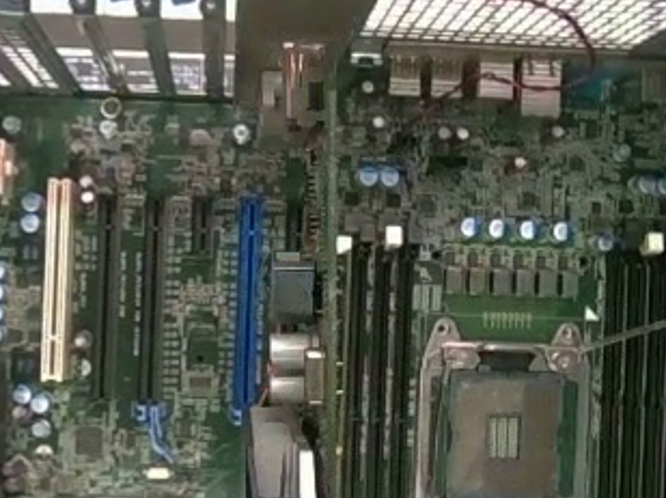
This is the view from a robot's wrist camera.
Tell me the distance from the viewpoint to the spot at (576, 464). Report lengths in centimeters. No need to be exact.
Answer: 39 cm or so.
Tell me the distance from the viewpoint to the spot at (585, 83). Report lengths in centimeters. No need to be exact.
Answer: I'd say 39 cm.
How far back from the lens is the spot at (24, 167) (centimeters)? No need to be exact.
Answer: It's about 36 cm away.
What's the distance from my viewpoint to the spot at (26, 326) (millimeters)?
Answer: Somewhere near 357 mm.
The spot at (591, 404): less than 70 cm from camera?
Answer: Yes
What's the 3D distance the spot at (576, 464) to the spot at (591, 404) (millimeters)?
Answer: Somewhere around 28 mm.
